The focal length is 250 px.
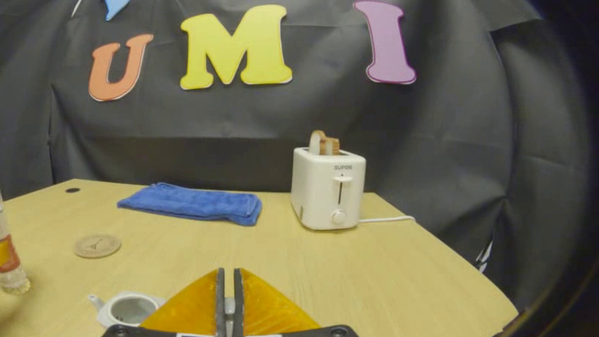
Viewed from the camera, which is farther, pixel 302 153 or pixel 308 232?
pixel 302 153

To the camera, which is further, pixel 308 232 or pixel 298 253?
pixel 308 232

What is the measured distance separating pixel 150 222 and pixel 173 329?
45.1cm

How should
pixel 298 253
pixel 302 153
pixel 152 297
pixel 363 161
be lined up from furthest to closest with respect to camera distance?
pixel 302 153 → pixel 363 161 → pixel 298 253 → pixel 152 297

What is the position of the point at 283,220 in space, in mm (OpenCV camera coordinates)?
(-33, 132, 528)

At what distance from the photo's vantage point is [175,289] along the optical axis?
0.238 metres

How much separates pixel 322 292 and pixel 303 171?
296 millimetres

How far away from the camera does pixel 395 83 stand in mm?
589

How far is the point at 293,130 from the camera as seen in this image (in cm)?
66.3

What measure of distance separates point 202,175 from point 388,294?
0.637 meters

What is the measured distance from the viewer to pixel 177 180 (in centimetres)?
70.3

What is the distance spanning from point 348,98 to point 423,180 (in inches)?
13.65

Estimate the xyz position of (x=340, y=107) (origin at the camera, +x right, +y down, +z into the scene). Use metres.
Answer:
(0.121, -0.186, 0.639)

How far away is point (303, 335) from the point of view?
0.069 m

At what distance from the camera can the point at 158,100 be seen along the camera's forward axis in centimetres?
65.9

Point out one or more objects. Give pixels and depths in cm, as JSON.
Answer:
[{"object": "white toaster", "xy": [328, 189], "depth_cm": 45.6}, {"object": "teapot", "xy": [124, 308], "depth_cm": 13.2}, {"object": "round coaster", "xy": [97, 245], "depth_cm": 27.7}, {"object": "folded blue cloth", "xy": [190, 203], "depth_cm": 52.1}]

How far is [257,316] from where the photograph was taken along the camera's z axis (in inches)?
3.40

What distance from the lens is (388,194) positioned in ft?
2.304
